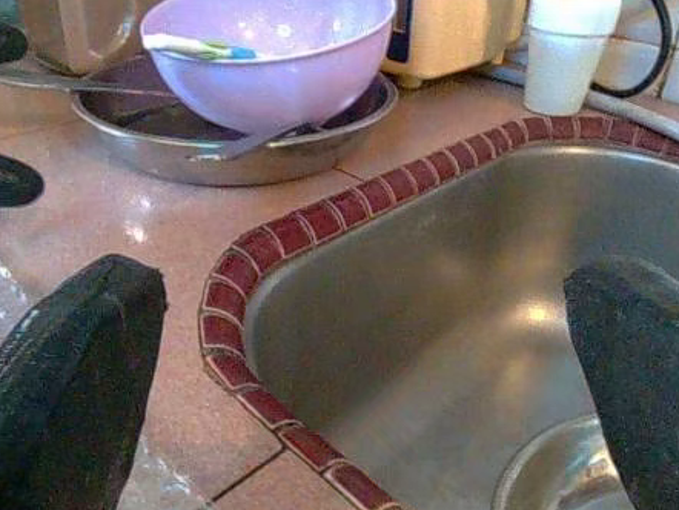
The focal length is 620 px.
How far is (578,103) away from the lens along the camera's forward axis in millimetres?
414

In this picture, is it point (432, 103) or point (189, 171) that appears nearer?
point (189, 171)

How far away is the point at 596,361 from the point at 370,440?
0.277 meters

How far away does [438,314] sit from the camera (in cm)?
40.0

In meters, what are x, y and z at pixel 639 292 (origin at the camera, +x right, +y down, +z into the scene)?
(0.042, 0.005, 0.087)

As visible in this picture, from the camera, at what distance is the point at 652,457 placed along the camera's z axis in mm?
81

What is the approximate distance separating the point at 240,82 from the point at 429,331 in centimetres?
19.5

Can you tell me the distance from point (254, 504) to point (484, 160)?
0.274m

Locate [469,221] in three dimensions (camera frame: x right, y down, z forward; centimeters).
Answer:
(8.1, -2.1, 38.6)

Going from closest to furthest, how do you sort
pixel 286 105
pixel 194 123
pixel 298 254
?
1. pixel 298 254
2. pixel 286 105
3. pixel 194 123

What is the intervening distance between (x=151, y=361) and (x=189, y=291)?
149 mm

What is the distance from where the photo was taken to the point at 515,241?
418mm

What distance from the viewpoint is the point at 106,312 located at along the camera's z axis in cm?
7.5

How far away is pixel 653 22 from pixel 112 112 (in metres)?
0.375

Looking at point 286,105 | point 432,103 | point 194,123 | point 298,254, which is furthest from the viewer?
point 432,103

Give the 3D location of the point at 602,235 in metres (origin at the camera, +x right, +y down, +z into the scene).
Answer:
(0.176, -0.013, 0.414)

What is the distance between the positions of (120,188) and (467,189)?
200mm

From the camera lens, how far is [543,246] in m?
0.423

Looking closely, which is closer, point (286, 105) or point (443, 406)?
point (286, 105)

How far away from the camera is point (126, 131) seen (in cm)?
30.5

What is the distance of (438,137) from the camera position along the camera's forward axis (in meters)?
0.385

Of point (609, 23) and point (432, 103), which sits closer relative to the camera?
point (609, 23)

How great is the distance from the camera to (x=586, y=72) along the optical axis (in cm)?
39.9
